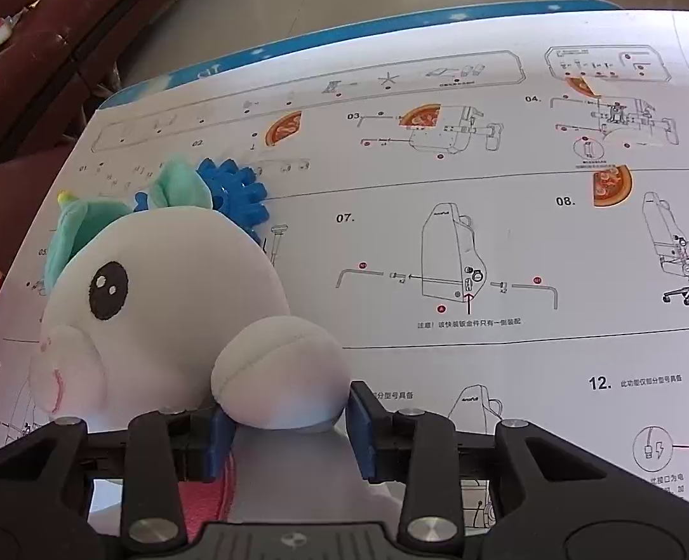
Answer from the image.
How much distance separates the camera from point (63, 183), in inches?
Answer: 15.2 in.
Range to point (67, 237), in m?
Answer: 0.176 m.
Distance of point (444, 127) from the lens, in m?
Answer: 0.302 m.
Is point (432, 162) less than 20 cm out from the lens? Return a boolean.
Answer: False
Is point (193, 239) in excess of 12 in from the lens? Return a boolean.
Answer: False
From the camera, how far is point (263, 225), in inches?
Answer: 11.5 in.
